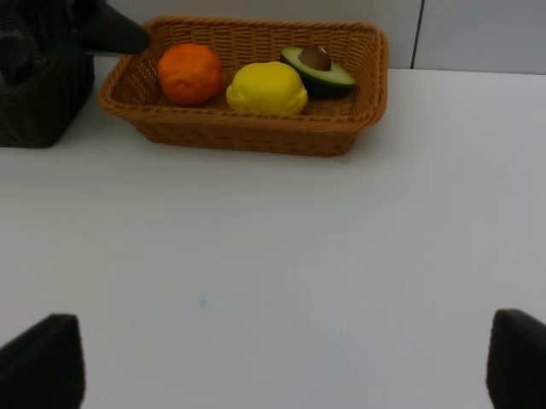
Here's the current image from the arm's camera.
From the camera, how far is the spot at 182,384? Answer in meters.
Approx. 0.386 meters.
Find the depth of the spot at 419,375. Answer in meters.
Approx. 0.382 meters.
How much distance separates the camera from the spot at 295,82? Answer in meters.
Approx. 0.543 meters.
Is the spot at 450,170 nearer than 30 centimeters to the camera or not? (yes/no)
No.
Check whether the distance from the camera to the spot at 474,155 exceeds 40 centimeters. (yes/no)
Yes.
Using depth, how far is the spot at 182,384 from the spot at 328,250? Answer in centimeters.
Approx. 17.0 centimeters.
